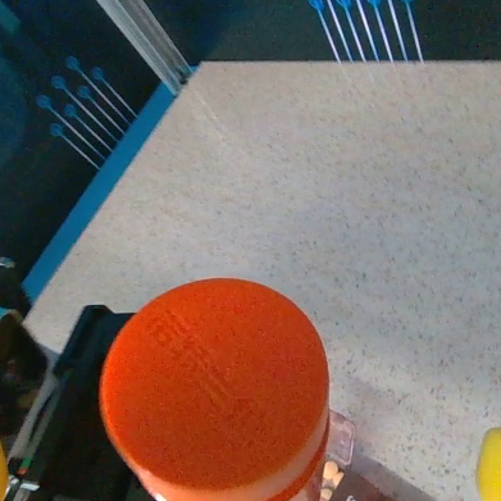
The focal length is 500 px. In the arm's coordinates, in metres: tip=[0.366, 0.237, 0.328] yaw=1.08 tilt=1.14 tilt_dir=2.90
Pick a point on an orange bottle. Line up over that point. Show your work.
Orange bottle: at (214, 379)
Going straight down, the gripper lands at: (239, 455)
Offset right in the picture: about -0.004 m
Offset up in the picture: about 0.015 m
Picture right, in the arm's axes = (cos(yaw), sin(yaw)) = (cos(1.08), sin(1.08)) = (0.471, 0.882)
Picture up, in the arm's axes = (-sin(yaw), cos(yaw)) = (-0.882, 0.471)
Move = offset right * picture right + offset up * picture up = -0.004 * (0.471, 0.882) + 0.015 * (-0.882, 0.471) = (-0.015, 0.004) m
Goal = tip + move = (0.366, 0.237) + (-0.015, 0.004) = (0.351, 0.241) m
Distance to move = sqrt((-0.015)^2 + 0.004^2) = 0.016 m
Already lined up (within 0.02 m)? 0.016 < 0.02, so yes
